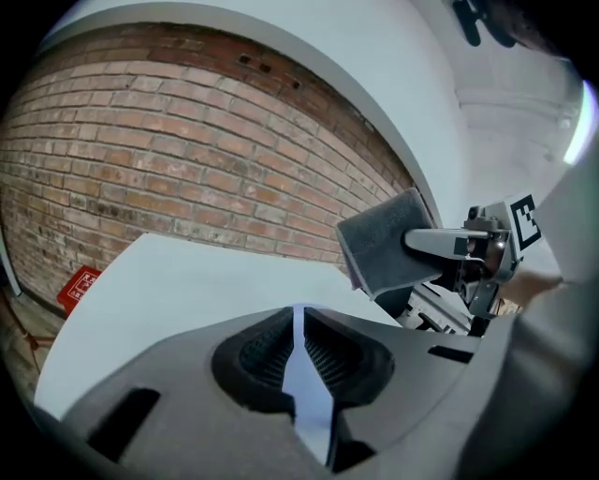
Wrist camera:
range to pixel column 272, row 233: 53 cm
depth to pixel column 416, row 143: 49 cm
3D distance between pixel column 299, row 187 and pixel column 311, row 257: 32 cm
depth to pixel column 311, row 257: 66 cm
